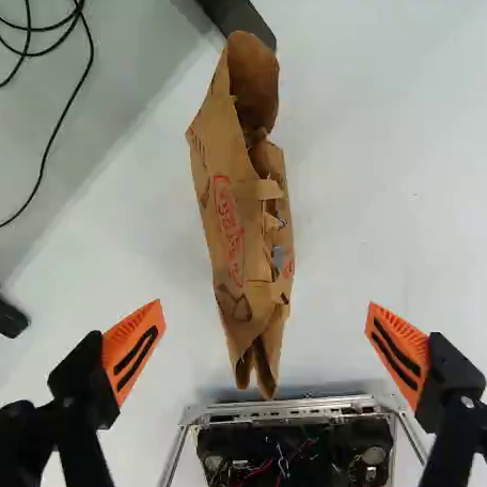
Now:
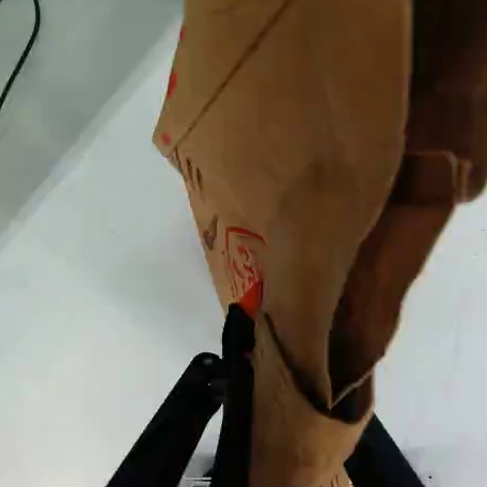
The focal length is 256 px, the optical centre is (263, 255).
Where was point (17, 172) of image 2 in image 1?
[75, 163]
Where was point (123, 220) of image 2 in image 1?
[152, 196]
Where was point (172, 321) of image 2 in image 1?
[188, 274]
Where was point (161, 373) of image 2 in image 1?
[180, 317]
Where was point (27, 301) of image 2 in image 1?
[77, 262]
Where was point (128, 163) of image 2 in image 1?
[156, 154]
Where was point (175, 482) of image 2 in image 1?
on the gripper
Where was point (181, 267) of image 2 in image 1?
[194, 231]
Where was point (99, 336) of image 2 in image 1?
[132, 289]
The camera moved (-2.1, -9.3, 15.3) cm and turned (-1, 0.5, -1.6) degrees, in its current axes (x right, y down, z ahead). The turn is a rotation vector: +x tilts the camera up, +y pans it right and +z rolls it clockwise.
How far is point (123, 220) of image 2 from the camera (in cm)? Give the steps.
In image 1: (152, 196)
Lens distortion: small
Corrected for the turn = (152, 196) rotated by (1, -0.5, 1.6) degrees = (151, 188)
Shift in y = 188 - 220 = -32 px
Pixels from centre = 188 - 255 = -67 px
Depth = (focal length · move down - pixels from centre · move ahead) / shift = (256 · (-9.3) - (-67) · 15.3) / (-32) = (-2380.8 - (-1025.1)) / (-32) = -1355.7 / (-32) = 42.4 cm
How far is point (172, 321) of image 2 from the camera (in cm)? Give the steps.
In image 1: (188, 274)
Lens distortion: small
Corrected for the turn = (188, 274) rotated by (1, -0.5, 1.6) degrees = (185, 267)
Shift in y = 267 - 321 = -54 px
Pixels from centre = 267 - 255 = 12 px
Depth = (focal length · move down - pixels from centre · move ahead) / shift = (256 · (-9.3) - 12 · 15.3) / (-54) = (-2380.8 - 183.6) / (-54) = -2564.4 / (-54) = 47.5 cm
